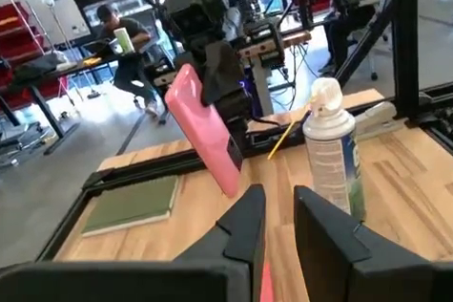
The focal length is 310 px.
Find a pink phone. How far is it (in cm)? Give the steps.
Location: (198, 118)
Edges: (175, 78), (238, 189)
Span in the image = sqrt((238 - 175)^2 + (189 - 78)^2) = 128 px
True span: about 14.1 cm
Distance = focal length * true span / span in the image = 310 * 14.1 / 128 = 34.1 cm
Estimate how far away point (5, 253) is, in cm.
213.0
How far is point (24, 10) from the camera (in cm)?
387.7
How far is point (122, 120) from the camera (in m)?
3.880
